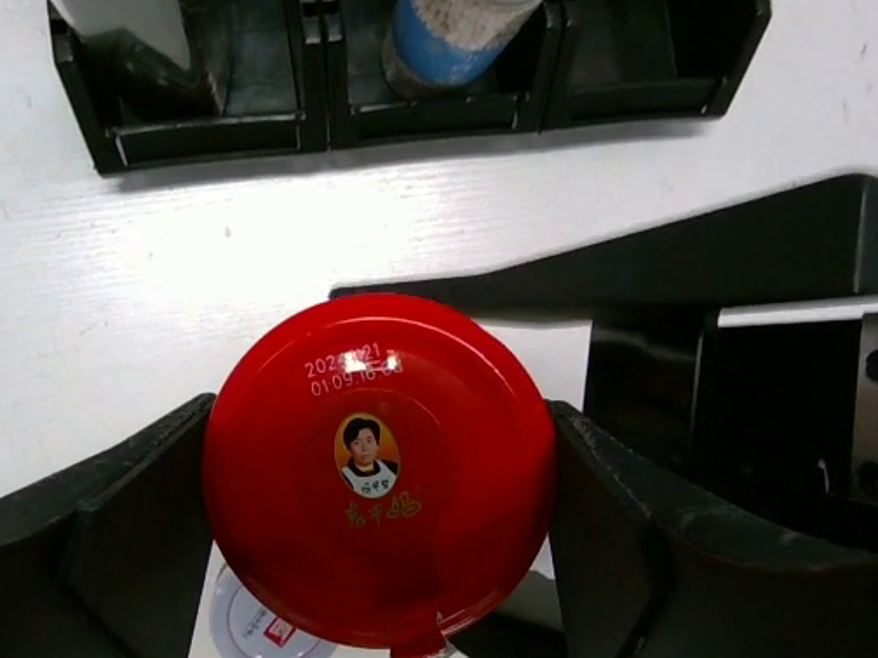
Estimate the round red-capped dark jar's real width, not how big it looks in the image. Round it. Answer in a sentence.
The real width of the round red-capped dark jar is roughly 0.07m.
